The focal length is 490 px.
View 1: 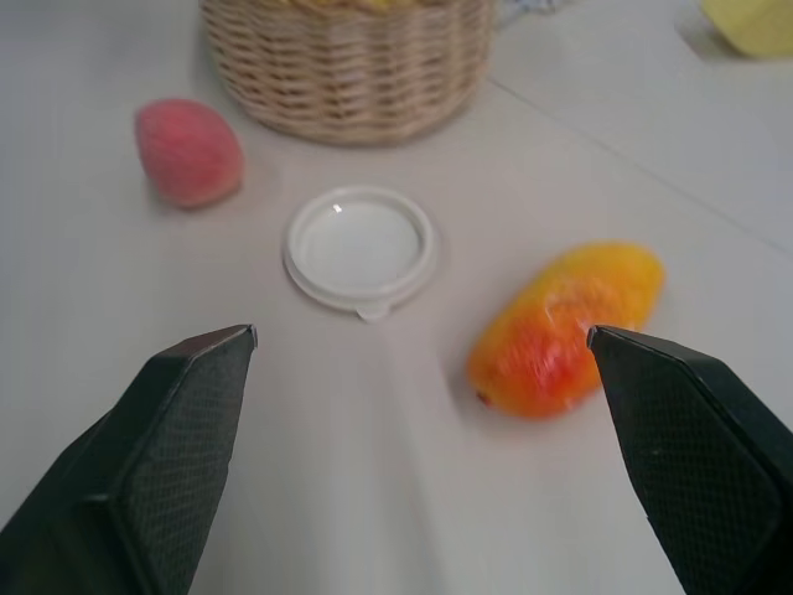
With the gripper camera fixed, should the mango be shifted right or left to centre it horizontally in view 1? left
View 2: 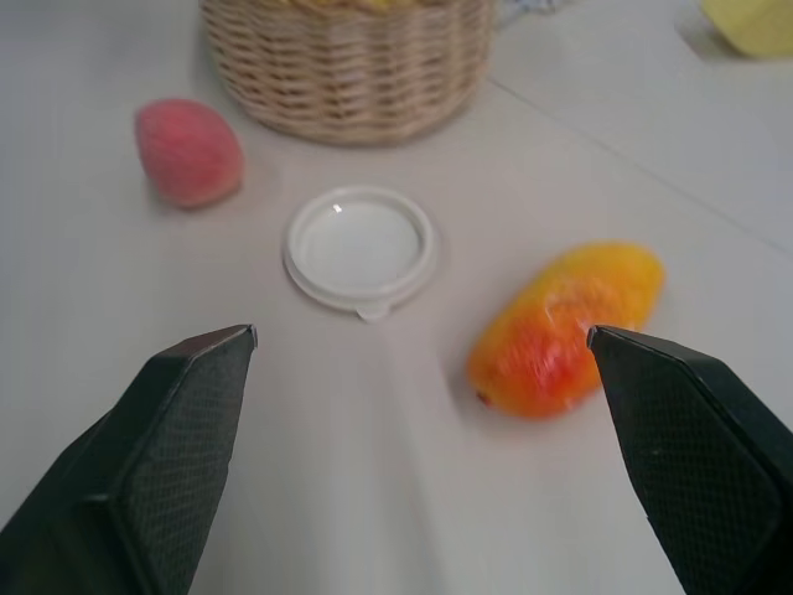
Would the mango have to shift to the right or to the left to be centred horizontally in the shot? left
